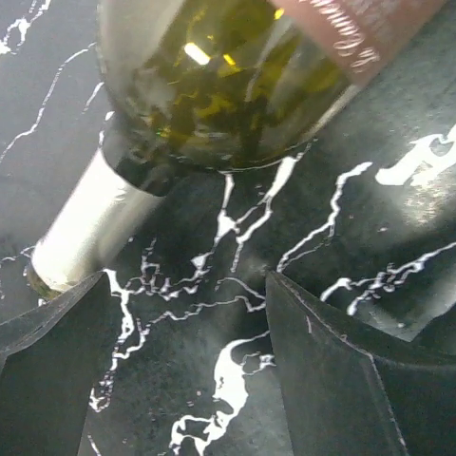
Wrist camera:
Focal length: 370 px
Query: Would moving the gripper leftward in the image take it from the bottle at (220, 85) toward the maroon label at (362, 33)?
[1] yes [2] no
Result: 2
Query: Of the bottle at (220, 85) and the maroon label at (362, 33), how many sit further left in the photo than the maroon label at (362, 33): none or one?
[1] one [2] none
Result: 1
